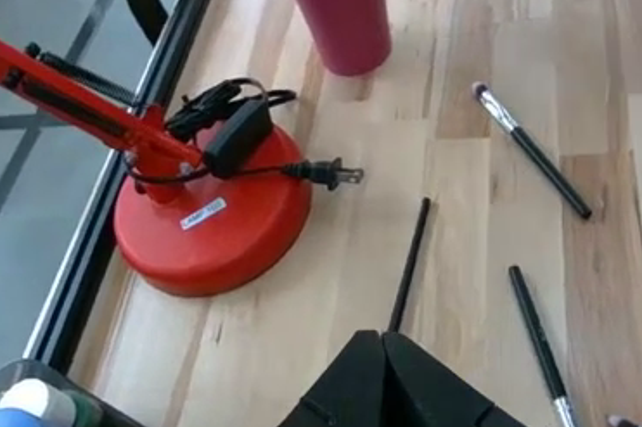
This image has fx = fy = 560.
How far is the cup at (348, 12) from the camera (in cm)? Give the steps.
Real size ≈ 6.0 cm
Edge pixels: (305, 17), (386, 8)
Size in the image = √((386 - 305)² + (17 - 8)²) = 81 px
Depth = focal length × real size / size in the image = 560 × 6.0 / 81 = 41.5 cm
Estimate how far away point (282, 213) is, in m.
0.37
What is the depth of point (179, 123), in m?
0.39
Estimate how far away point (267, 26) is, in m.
0.51
